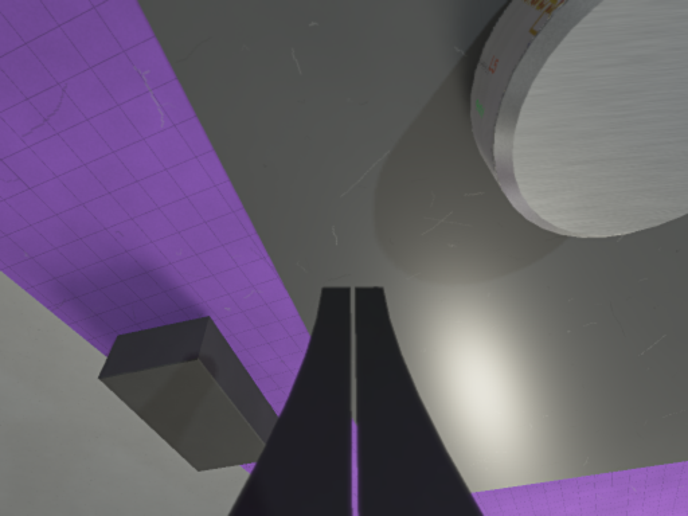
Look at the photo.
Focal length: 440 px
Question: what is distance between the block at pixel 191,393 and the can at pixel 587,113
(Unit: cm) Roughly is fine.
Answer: 19

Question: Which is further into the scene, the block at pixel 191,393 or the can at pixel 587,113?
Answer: block

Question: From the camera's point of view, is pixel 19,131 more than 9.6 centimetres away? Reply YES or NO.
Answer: YES

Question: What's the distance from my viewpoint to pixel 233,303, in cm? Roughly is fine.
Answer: 21

